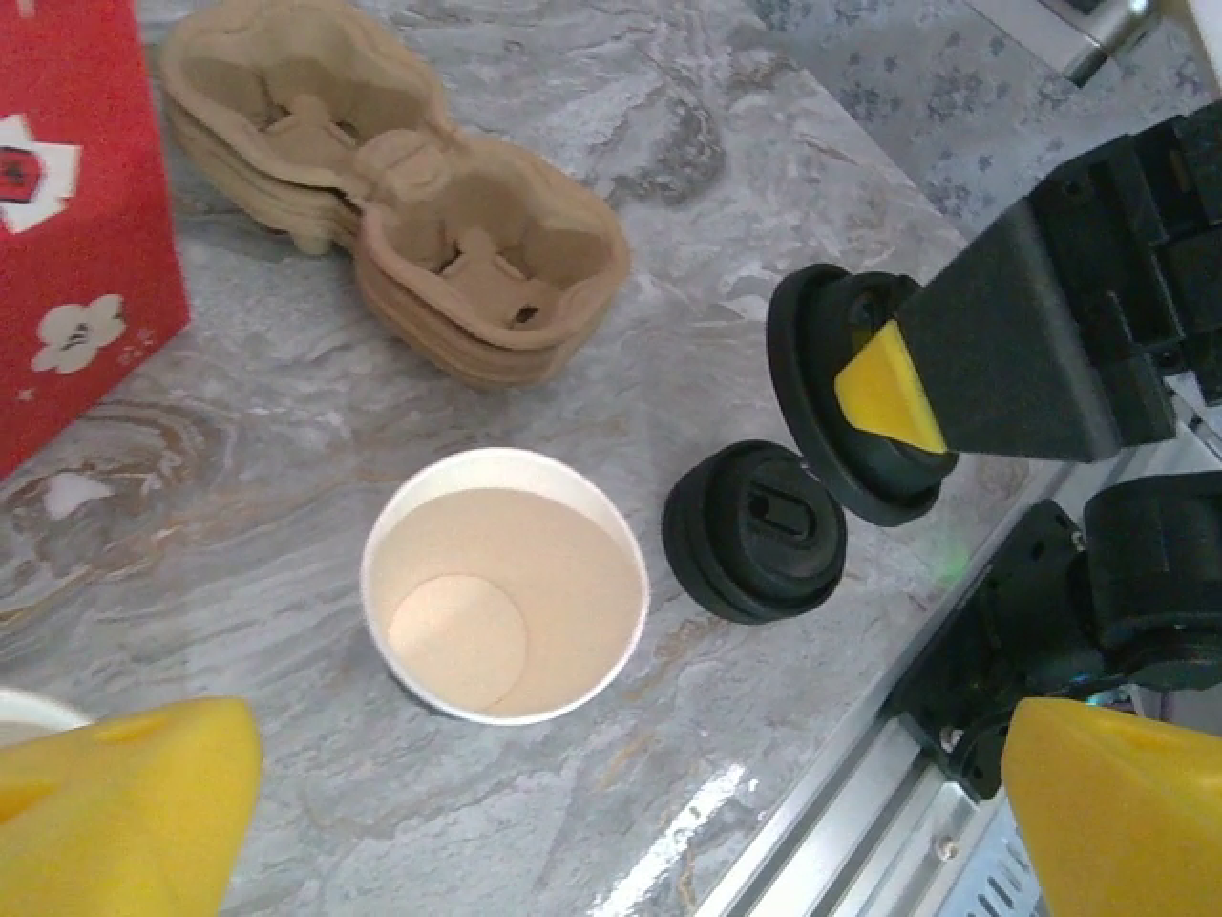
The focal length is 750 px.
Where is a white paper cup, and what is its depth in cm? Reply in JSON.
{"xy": [503, 568], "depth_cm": 32.1}
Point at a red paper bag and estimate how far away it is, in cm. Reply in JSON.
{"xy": [90, 281], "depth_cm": 25.6}
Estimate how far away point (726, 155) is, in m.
0.522
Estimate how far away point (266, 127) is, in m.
0.364
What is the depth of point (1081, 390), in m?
0.160
